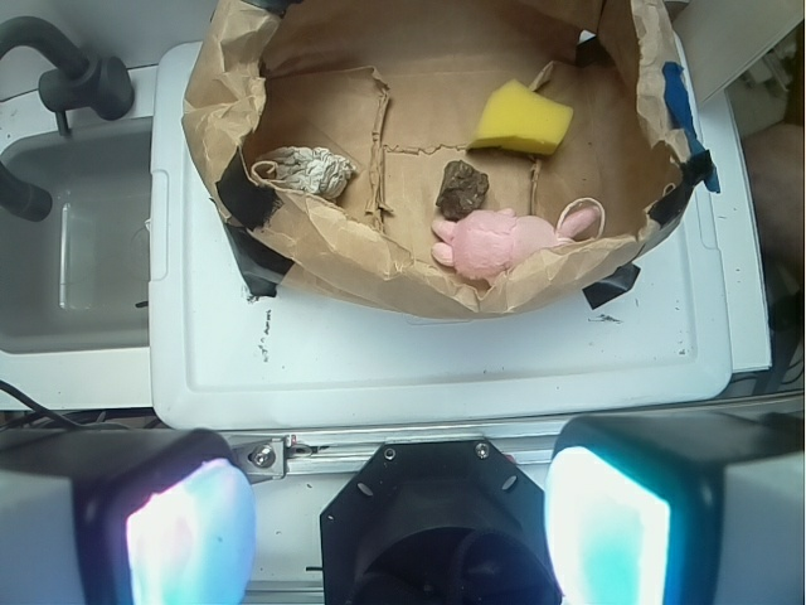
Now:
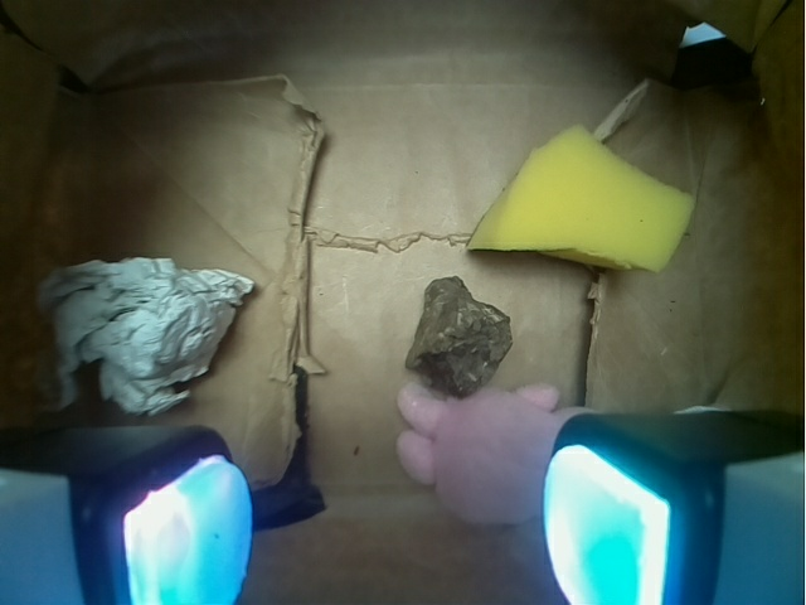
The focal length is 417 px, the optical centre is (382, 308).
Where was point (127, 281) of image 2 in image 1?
[301, 156]
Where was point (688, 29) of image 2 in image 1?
[580, 35]
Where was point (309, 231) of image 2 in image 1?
[383, 144]
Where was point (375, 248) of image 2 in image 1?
[417, 153]
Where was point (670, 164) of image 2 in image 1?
[576, 106]
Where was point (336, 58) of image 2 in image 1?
[394, 61]
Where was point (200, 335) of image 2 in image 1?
[337, 179]
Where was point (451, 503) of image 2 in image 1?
[462, 265]
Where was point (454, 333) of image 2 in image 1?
[459, 175]
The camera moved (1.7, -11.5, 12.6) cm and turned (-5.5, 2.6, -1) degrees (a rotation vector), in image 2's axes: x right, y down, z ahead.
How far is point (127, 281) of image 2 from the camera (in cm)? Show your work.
Same point in image 1: (301, 156)
Lens distortion: small
With the camera's turn undone = (301, 156) rotated by (5.5, -2.6, 1) degrees = (281, 105)
Disparity in y = 105 - 281 = -176 px
Pixels from centre = 105 - 308 = -203 px
Depth = (focal length × move down - pixels from centre × move ahead) / disparity = (417 × (-11.5) - (-203) × 12.6) / (-176) = (-4795.5 - (-2557.8)) / (-176) = -2237.7 / (-176) = 12.7 cm
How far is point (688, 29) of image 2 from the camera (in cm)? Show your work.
Same point in image 1: (580, 35)
Lens distortion: too large to triangulate
Depth ≈ 14.4 cm
